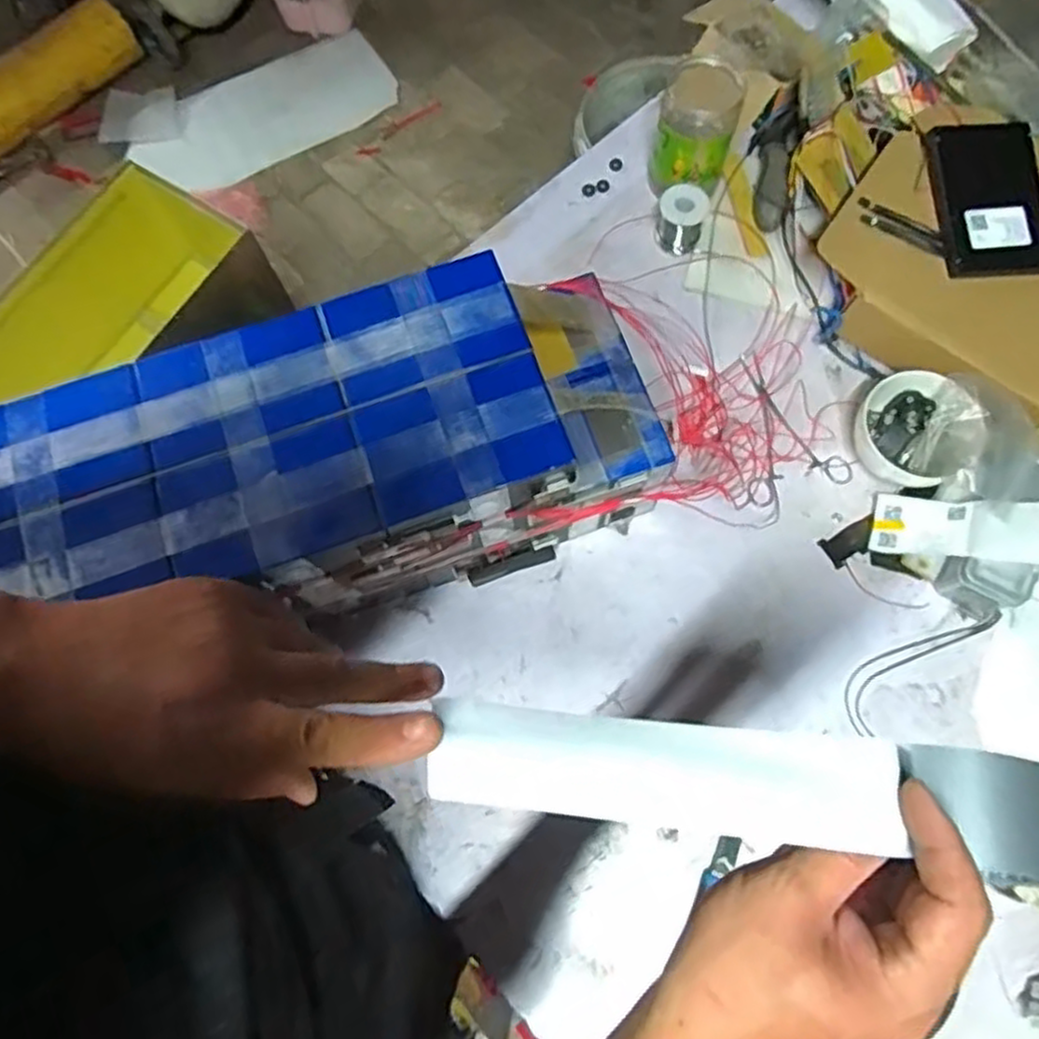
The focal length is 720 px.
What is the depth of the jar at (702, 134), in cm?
79.4
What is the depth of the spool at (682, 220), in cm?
81.4
